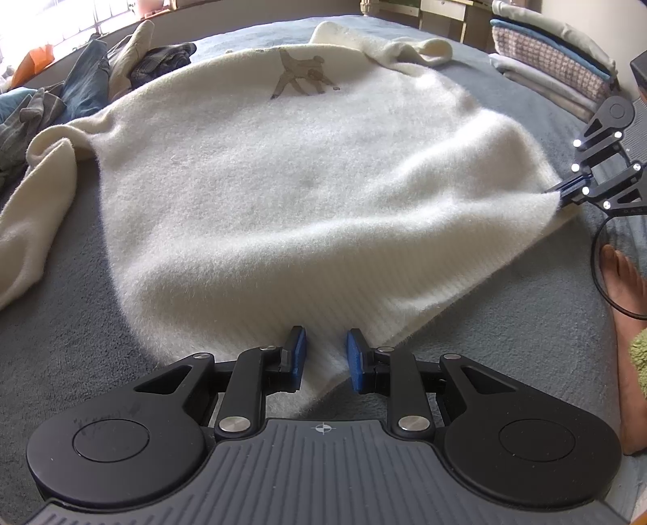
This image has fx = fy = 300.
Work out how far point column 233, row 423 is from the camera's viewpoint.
63 mm.
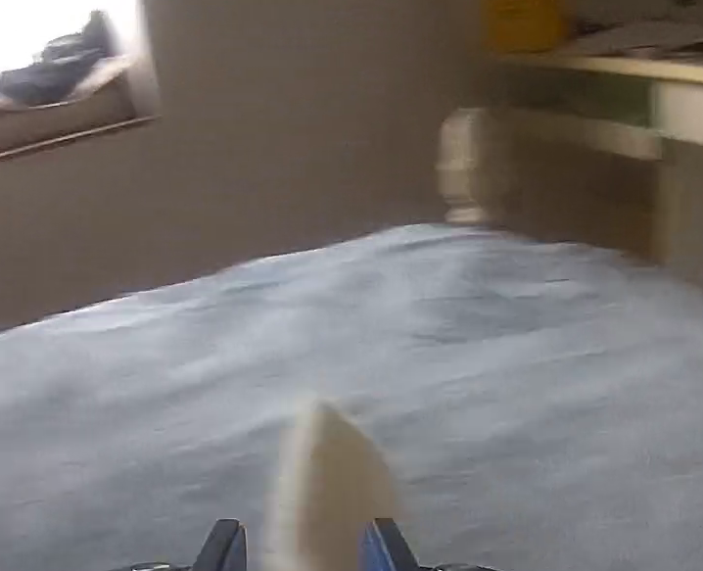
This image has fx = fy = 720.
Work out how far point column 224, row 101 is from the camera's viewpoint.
1390 mm.
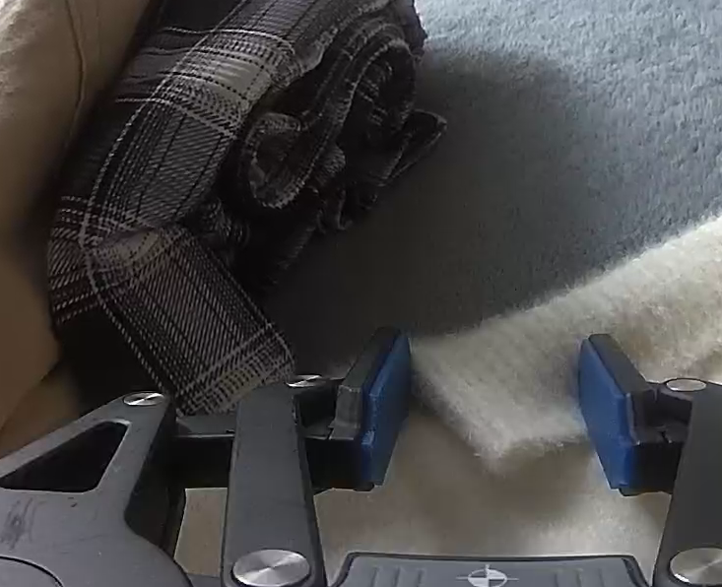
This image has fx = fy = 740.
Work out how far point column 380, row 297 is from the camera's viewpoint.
199 mm.
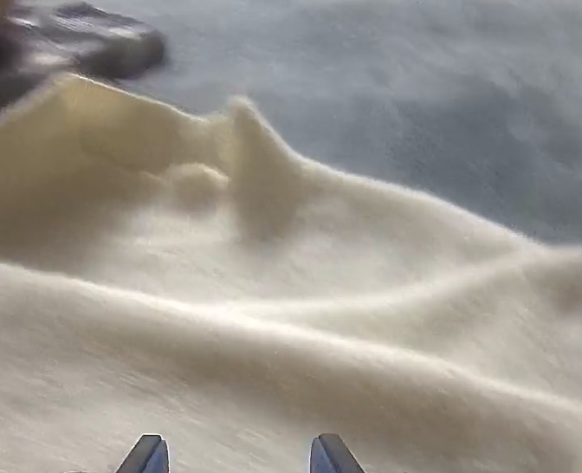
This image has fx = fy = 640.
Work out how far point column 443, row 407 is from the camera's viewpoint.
211 mm.
